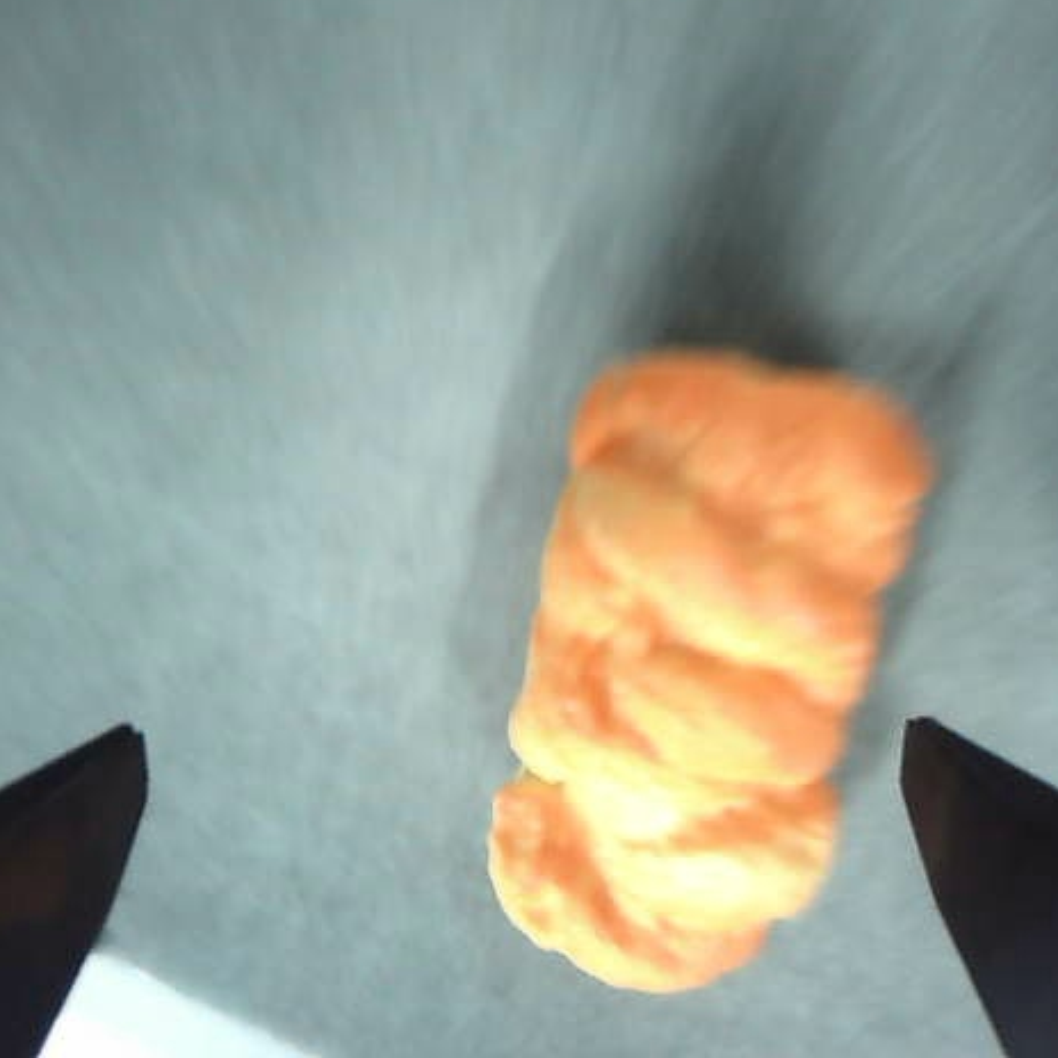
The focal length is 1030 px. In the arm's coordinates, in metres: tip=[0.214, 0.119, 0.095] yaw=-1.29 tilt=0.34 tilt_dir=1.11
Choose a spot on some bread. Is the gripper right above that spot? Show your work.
Bread: pixel (710, 660)
Spot straight below the gripper: (592, 661)
Offset right in the picture ≈ 0.018 m
Offset up in the picture ≈ 0.002 m
Picture right, in the arm's axes = (cos(yaw), sin(yaw)) = (cos(-1.29), sin(-1.29)) = (0.277, -0.961)
Picture up, in the arm's axes = (-sin(yaw), cos(yaw)) = (0.961, 0.277)
Move = offset right × picture right + offset up × picture up = 0.018 × (0.277, -0.961) + 0.002 × (0.961, 0.277) = (0.007, -0.017) m
Goal = tip + move = (0.214, 0.119) + (0.007, -0.017) = (0.221, 0.102) m
Distance to move = √(0.007² + (-0.017)²) = 0.018 m
Lined up (within 0.02 m)? 0.018 < 0.02, so yes
